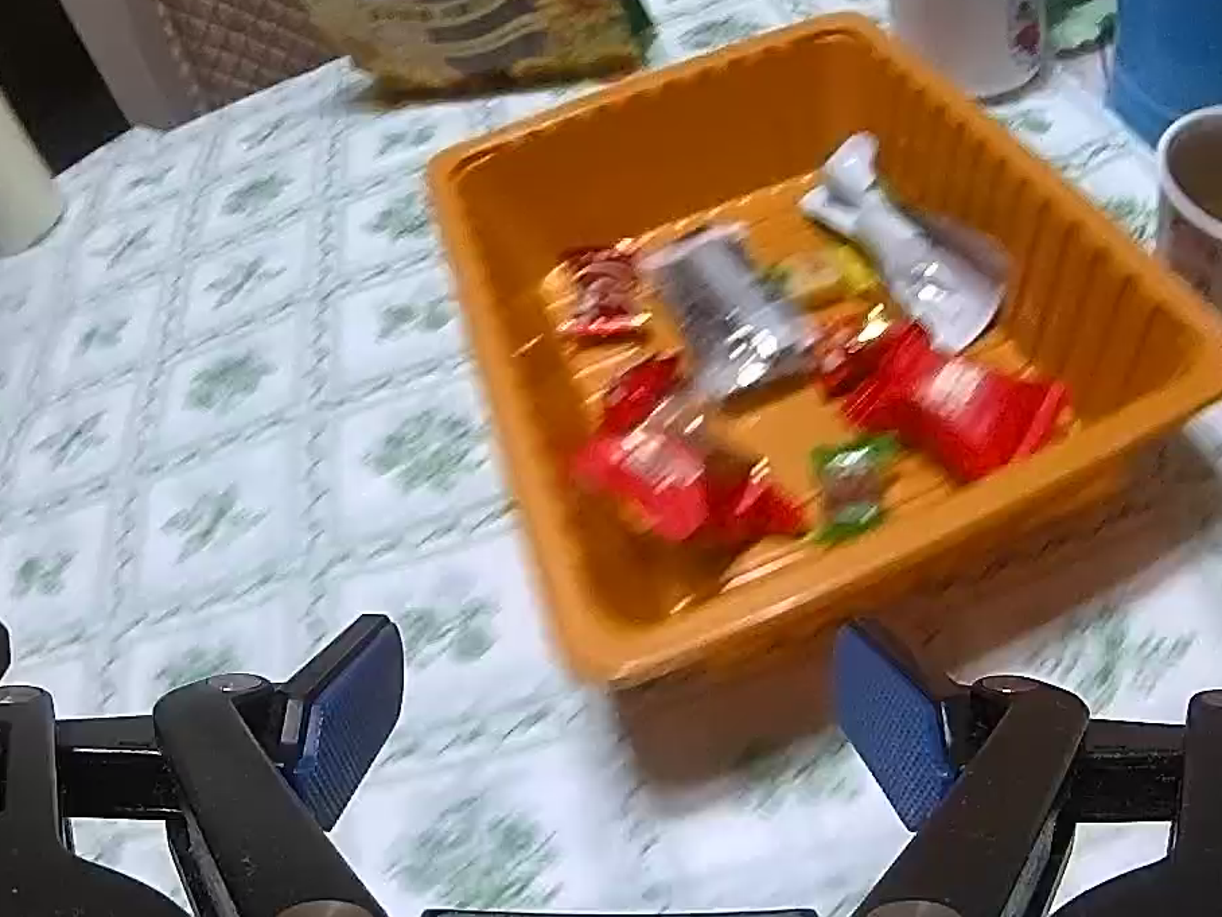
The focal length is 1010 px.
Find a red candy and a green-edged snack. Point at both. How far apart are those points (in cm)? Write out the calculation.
Red candy: at (968, 414), depth ≈ 31.5 cm
Green-edged snack: at (856, 469), depth ≈ 32.3 cm
Gap across the image ≈ 4.1 cm
Depth gap = 32.3 − 31.5 = 0.8 cm
Straight-line distance = √(gap across the image² + depth gap²) = √(4.1² + 0.8²) = 4.2 cm
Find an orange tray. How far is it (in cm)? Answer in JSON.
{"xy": [728, 133], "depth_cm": 44.4}
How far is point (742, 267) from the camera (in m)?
0.390
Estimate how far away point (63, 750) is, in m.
0.079
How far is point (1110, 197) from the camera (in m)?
0.398
